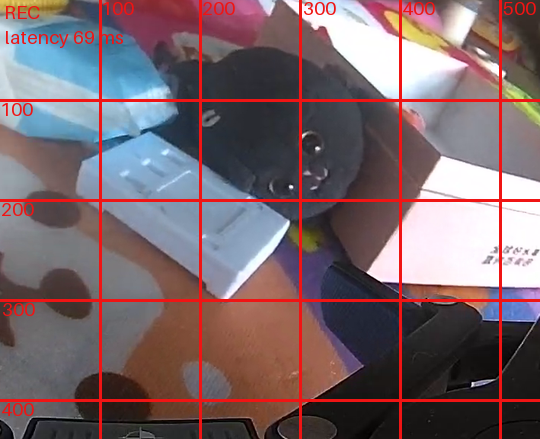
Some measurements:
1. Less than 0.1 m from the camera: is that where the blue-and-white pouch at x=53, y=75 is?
no
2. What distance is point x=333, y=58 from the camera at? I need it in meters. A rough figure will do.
roughly 0.30 m
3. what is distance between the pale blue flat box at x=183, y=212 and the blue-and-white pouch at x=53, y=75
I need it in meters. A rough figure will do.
roughly 0.07 m
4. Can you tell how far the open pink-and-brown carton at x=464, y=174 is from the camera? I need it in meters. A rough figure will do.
roughly 0.24 m
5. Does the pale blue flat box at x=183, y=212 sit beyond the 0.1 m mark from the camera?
yes
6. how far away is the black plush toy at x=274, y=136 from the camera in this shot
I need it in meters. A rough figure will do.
roughly 0.23 m
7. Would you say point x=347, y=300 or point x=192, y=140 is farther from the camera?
point x=192, y=140
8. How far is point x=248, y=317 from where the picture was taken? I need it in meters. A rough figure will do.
roughly 0.21 m
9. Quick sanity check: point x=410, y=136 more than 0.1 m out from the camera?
yes
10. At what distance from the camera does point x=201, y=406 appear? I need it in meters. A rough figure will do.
roughly 0.17 m
